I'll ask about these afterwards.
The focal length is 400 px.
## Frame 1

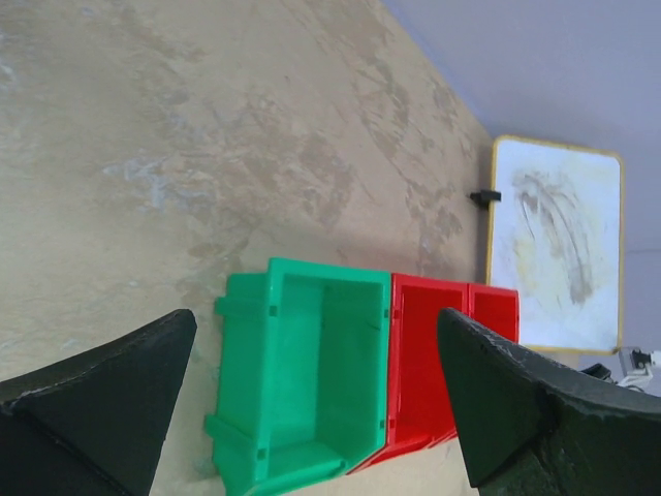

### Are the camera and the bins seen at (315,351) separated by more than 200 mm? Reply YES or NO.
YES.

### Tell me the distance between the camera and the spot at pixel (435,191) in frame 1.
528 mm.

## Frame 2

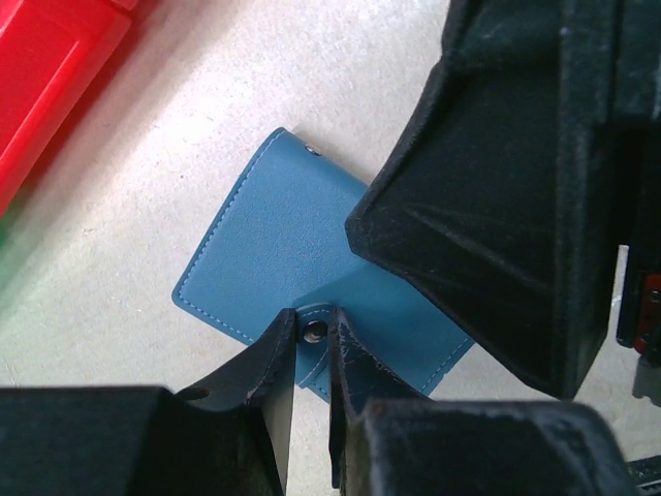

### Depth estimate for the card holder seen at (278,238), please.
148 mm.

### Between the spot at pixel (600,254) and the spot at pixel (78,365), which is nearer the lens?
The spot at pixel (600,254).

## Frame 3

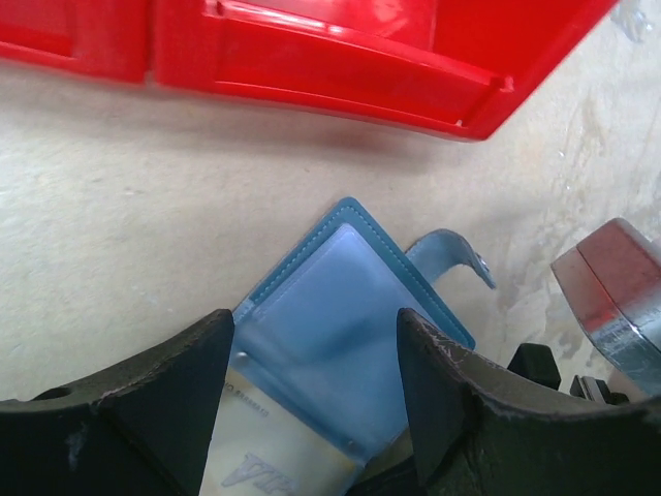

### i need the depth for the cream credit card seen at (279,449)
174 mm.

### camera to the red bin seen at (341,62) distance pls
114 mm.

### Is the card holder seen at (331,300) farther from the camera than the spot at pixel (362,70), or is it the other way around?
The card holder seen at (331,300).

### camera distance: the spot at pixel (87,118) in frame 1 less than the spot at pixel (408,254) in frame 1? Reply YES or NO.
YES.

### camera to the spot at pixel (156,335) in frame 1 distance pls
115 mm.

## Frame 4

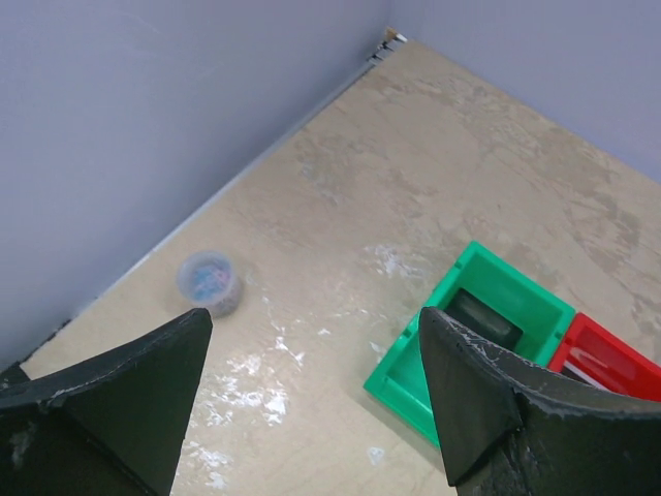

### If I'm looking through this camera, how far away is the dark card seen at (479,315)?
452 mm.

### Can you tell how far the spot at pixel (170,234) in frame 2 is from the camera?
178 mm.

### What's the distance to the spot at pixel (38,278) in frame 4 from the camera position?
399 mm.

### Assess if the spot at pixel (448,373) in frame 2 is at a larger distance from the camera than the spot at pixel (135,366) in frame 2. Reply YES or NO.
NO.

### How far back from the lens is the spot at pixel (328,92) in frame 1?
412 mm.

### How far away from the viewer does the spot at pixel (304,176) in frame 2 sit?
143 mm.

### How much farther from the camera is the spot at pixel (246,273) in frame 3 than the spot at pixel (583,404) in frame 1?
92 mm.

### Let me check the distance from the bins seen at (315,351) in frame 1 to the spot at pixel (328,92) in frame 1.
260 mm.

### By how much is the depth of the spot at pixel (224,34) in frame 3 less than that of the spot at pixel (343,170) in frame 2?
49 mm.

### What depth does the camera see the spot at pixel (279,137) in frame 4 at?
591 mm.

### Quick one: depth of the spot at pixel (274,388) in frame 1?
347 mm.

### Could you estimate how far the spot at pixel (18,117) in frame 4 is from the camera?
295 mm.

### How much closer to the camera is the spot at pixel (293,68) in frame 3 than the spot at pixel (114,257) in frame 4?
350 mm.

